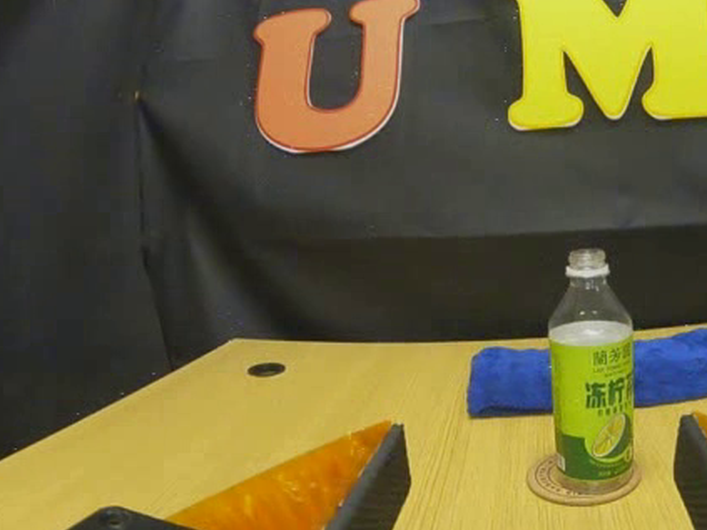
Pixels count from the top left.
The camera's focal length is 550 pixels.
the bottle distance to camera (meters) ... 0.31
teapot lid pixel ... Not visible
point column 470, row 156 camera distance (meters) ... 0.70
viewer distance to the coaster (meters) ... 0.33
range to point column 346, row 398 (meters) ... 0.59
